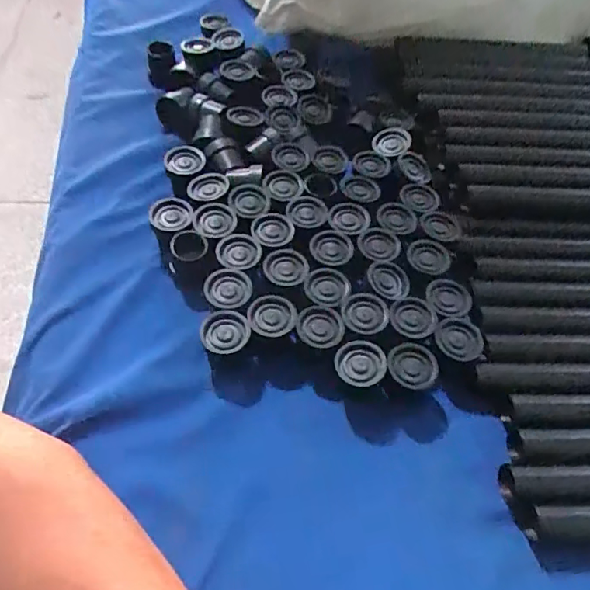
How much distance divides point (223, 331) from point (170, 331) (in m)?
0.049

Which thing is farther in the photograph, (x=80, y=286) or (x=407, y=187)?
(x=407, y=187)

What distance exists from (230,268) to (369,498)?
193 mm

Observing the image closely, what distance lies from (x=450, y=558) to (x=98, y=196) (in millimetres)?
392

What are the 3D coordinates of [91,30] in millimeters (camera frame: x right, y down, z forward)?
(-227, -296, 588)

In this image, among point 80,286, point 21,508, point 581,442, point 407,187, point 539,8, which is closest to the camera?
point 21,508

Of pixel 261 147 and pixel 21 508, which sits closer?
pixel 21 508

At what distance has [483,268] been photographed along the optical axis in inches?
17.56

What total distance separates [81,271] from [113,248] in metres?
0.031

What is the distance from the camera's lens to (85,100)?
550mm

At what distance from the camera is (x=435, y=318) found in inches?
15.68

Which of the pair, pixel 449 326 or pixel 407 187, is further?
pixel 407 187

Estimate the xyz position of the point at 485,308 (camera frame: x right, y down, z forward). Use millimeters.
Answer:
(153, 11, 422)

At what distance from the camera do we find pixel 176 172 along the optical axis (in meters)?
0.464

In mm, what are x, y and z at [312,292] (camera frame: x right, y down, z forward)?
(13, -2, 404)

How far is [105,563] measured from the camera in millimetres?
261

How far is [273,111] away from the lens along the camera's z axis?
50.3 centimetres

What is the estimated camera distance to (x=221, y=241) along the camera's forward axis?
0.418m

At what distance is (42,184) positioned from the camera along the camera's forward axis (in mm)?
1414

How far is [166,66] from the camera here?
1.699ft

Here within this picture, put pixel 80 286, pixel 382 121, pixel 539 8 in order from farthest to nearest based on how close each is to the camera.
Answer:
pixel 539 8 > pixel 382 121 > pixel 80 286

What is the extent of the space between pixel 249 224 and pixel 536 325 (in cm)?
24.7

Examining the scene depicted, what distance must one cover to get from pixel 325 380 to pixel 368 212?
160 mm
